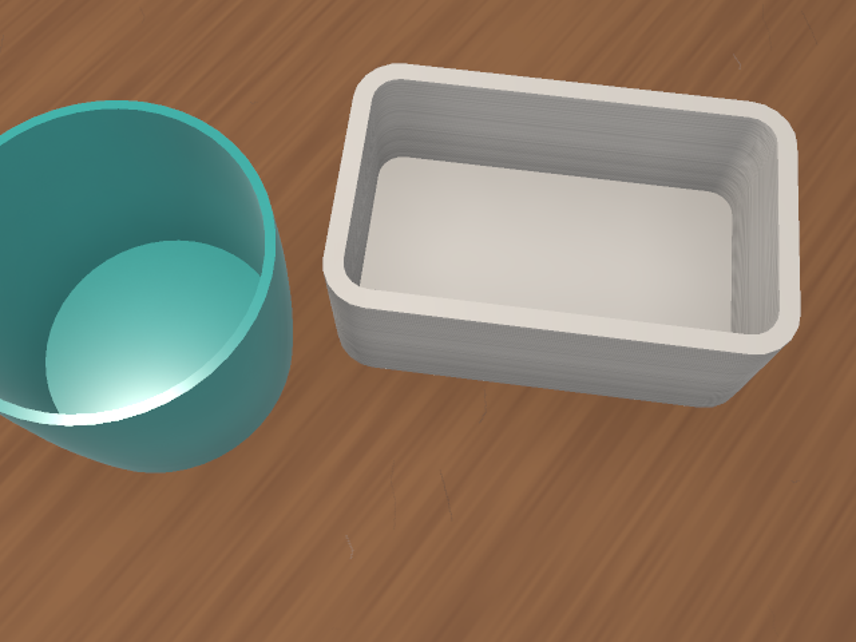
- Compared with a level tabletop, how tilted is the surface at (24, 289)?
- 85°
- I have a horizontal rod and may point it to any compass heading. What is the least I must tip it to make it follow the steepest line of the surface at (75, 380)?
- 0°
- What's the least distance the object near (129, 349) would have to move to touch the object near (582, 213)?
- 1.2 centimetres
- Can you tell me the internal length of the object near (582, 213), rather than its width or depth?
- 14.8 centimetres
